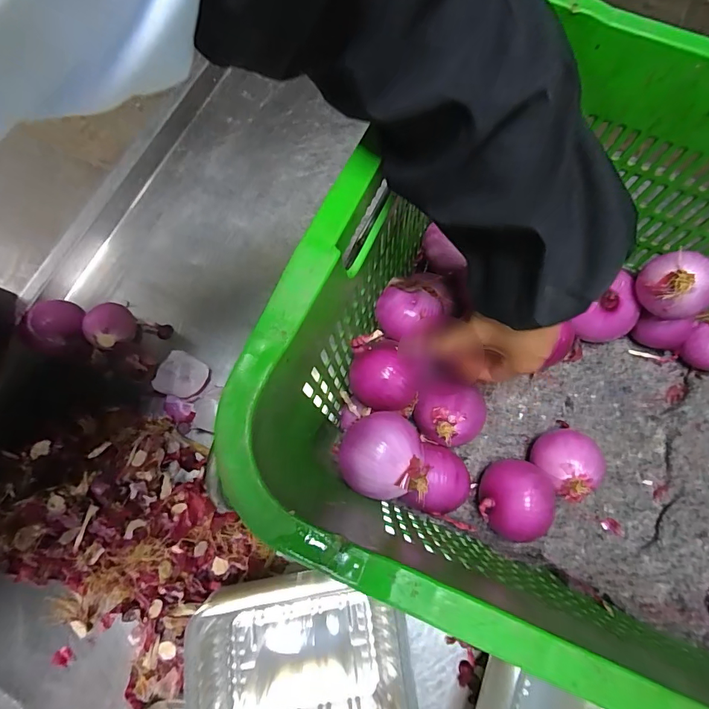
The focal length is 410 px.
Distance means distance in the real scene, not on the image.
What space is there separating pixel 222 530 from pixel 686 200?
57.3cm

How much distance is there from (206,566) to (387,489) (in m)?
0.23

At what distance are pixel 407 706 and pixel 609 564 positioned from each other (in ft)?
0.84

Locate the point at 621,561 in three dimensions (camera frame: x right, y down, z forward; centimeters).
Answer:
(28.6, 22.0, 44.3)

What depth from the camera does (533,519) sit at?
396 mm

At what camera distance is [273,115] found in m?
0.59

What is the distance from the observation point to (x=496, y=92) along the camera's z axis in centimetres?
19.0

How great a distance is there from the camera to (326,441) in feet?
1.45

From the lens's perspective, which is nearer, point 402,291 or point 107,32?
point 107,32

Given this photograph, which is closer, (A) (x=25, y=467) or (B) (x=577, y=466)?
(B) (x=577, y=466)

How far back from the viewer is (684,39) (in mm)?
281

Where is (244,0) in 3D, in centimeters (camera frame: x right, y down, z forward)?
(-4.5, -14.6, 16.5)

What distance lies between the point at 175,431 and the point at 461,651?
39.5 cm

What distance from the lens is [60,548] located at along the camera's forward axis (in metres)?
0.45

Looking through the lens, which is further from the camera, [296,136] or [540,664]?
[296,136]

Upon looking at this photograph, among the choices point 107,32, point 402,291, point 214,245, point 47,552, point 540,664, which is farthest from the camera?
point 214,245

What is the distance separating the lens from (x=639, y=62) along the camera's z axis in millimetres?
298

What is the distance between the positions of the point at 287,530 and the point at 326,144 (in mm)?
555

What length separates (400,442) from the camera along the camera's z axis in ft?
1.19

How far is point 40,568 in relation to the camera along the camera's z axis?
453 millimetres

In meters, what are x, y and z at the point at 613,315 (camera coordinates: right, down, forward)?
(0.290, -0.045, 0.453)

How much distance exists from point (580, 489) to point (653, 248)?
27.6cm

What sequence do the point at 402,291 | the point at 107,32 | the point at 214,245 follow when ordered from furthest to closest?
the point at 214,245 > the point at 402,291 > the point at 107,32
